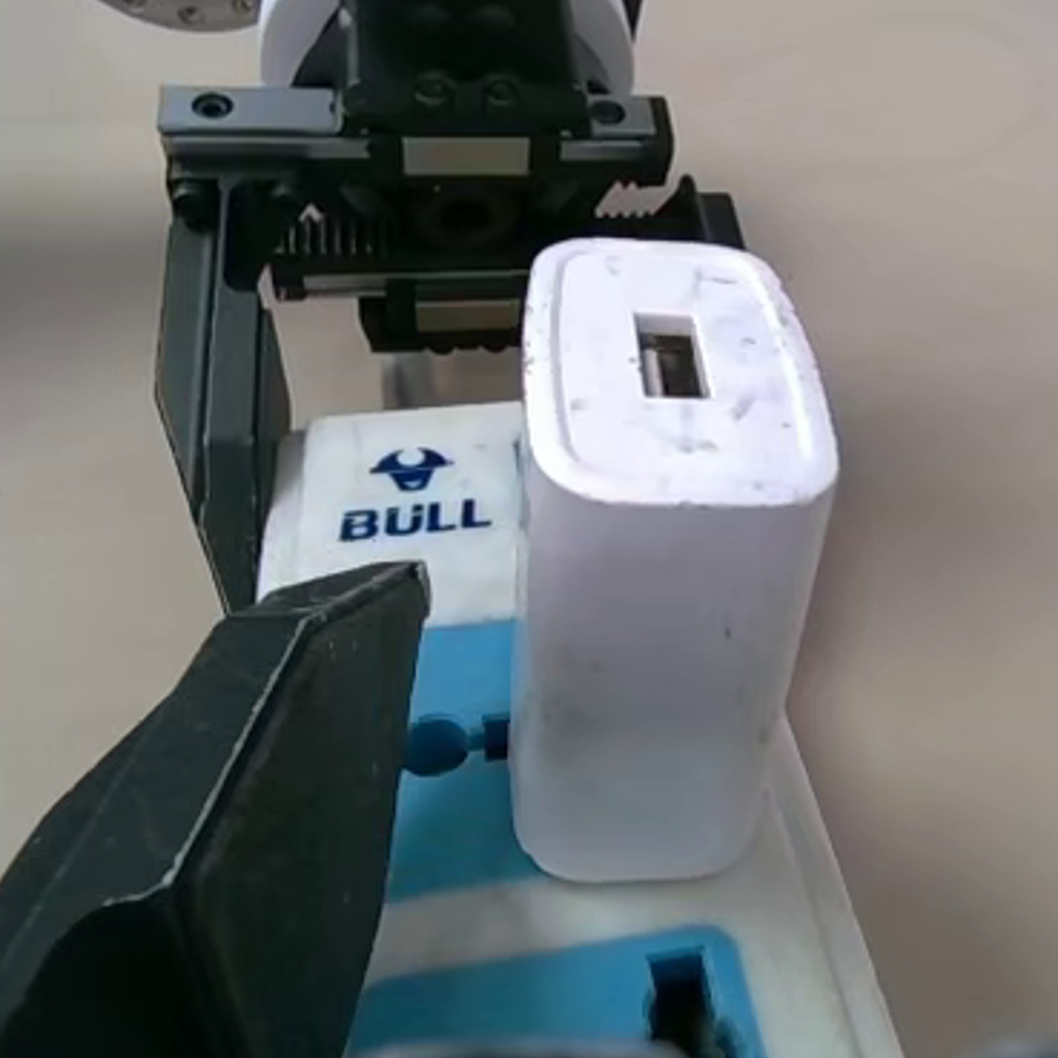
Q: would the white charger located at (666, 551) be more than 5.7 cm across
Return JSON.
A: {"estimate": false}
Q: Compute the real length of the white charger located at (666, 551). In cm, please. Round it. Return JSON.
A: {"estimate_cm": 6}
